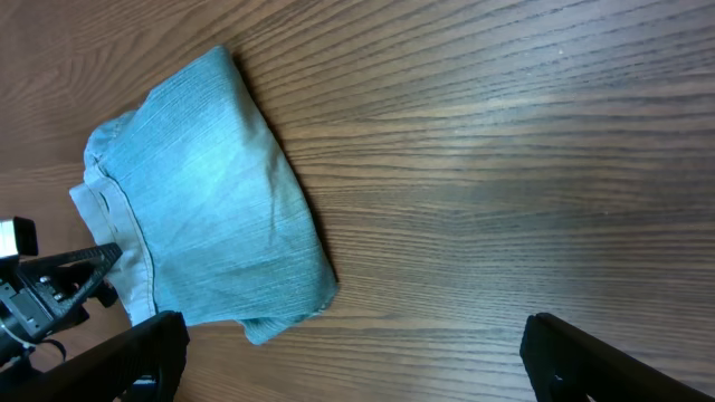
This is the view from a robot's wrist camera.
How far past the fingertips, in the pointing direction, is the denim?
10.0 inches
left/right distance from the fingertips to the denim
6.6 inches to the left
